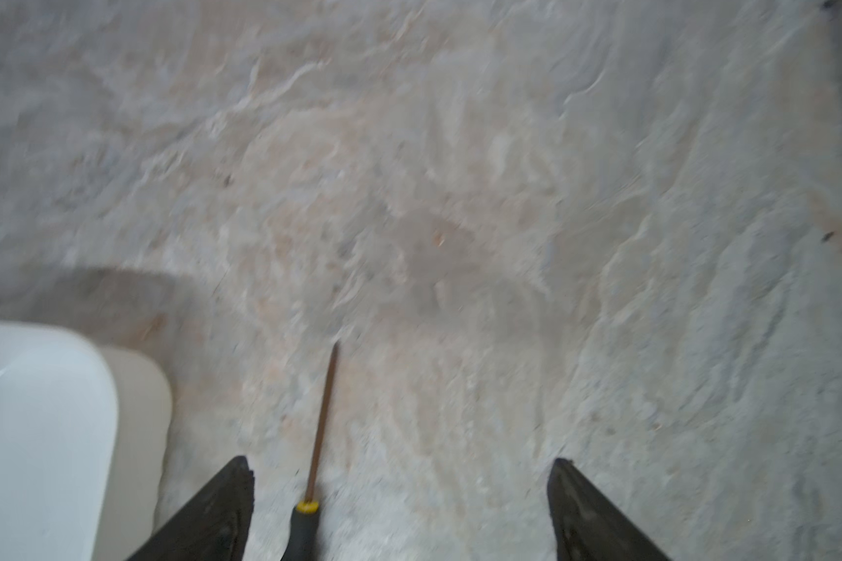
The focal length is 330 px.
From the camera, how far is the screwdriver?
212 millimetres.
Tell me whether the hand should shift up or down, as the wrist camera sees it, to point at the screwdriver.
Down.
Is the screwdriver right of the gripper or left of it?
Left.
